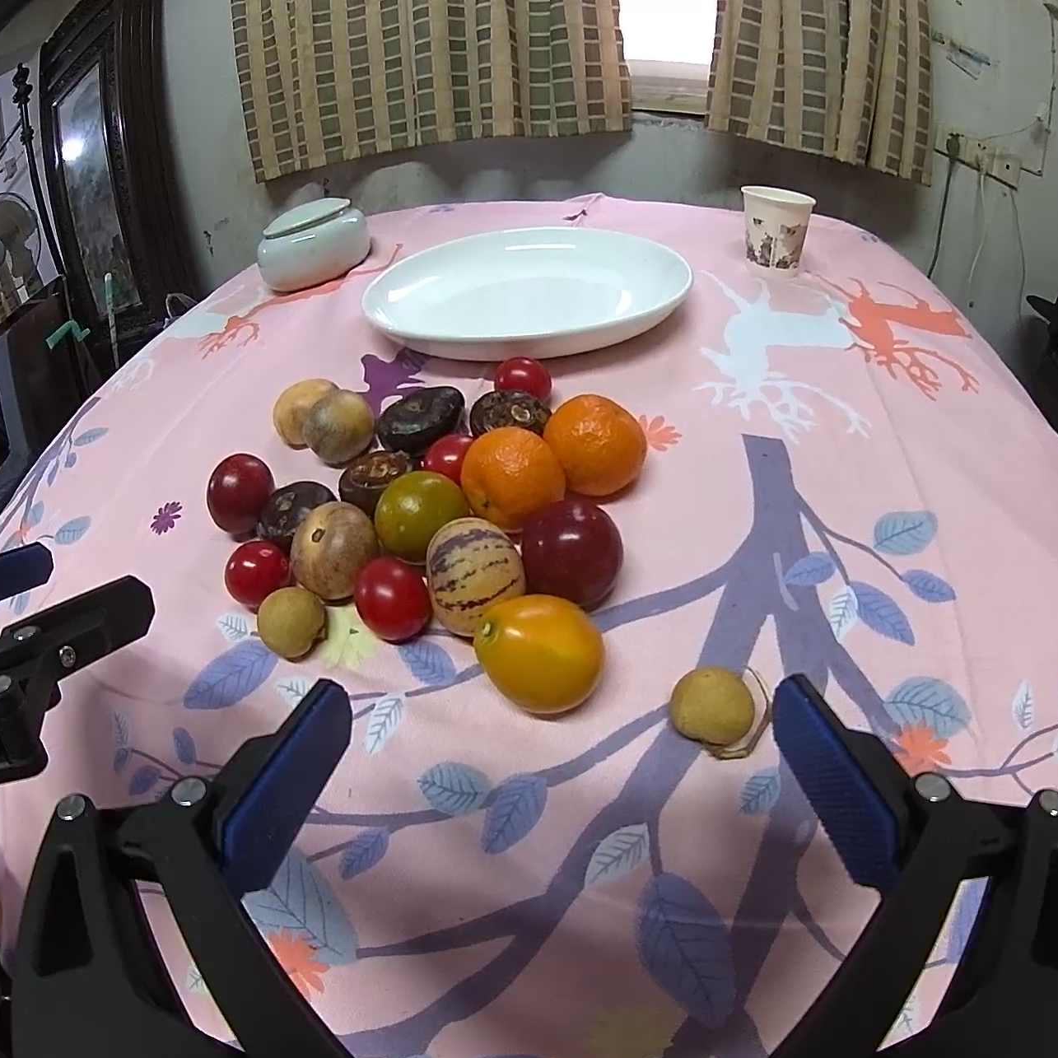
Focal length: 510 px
1. From the camera's perspective, is 'to the right of the small tan fruit at (297,399)' a wrong description of where the striped melon fruit at (476,570) is?
no
2. Turning the image 90 degrees clockwise, in which half would the paper cup land, top or bottom?
bottom
3. If the camera were level and pointing due north, would the paper cup be toward the west or east?
east
4. If the photo were rotated 90 degrees counterclockwise, would the small tan fruit at (297,399) appear above or below the striped melon fruit at (476,570)?
below
5. Applying a synthetic depth-of-field filter focused right near the lens, which would lose more detail, the red tomato at (393,603) or the small tan fruit at (297,399)?
the small tan fruit
6. A robot ignoring depth compares the image sizes of the red tomato at (393,603) and the paper cup. Would it underestimate or overestimate the true size of the red tomato at (393,603) relative to the paper cup?
overestimate
